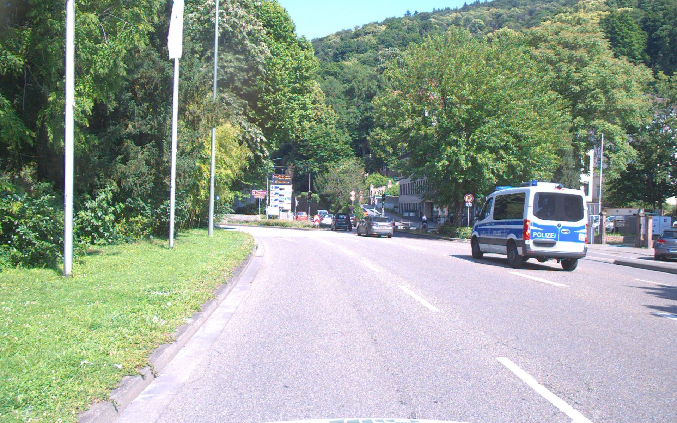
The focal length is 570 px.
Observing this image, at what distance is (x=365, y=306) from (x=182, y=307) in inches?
114

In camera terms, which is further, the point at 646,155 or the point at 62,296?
the point at 646,155

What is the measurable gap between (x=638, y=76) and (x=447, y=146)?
89.0 ft

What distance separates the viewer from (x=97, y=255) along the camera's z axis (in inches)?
599

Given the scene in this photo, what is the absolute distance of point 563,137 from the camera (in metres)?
49.1

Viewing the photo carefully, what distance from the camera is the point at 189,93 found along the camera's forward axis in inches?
854

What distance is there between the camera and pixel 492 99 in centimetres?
3839

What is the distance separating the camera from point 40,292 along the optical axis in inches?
345

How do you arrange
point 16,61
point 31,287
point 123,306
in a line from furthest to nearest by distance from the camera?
point 16,61 → point 31,287 → point 123,306

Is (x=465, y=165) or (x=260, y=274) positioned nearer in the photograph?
(x=260, y=274)

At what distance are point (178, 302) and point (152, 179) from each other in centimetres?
1276

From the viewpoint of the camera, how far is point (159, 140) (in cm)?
1999

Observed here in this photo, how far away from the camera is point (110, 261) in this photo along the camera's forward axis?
43.1 ft

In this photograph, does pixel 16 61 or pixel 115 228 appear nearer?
pixel 16 61

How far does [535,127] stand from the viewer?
42.6 metres

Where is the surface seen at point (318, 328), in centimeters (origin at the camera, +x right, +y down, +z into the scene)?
(-33, 149, 739)

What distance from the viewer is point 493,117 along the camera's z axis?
4223 centimetres

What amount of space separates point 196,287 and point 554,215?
10296 millimetres

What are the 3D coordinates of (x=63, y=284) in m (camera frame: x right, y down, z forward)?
(-4.66, 1.21, 9.46)

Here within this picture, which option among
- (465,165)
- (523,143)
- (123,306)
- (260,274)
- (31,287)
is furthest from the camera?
(523,143)

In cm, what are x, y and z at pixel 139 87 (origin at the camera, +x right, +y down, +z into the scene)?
(-687, -385, 1912)

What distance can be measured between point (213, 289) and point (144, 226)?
10998 millimetres

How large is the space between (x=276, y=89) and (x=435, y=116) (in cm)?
3437
